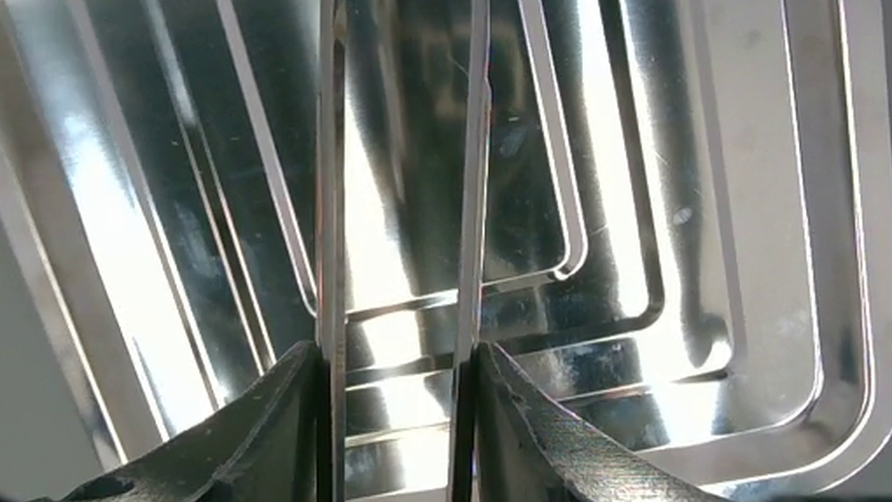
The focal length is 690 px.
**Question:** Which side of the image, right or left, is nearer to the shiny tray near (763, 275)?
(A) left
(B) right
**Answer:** B

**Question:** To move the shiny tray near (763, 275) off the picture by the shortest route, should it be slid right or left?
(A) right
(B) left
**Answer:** A

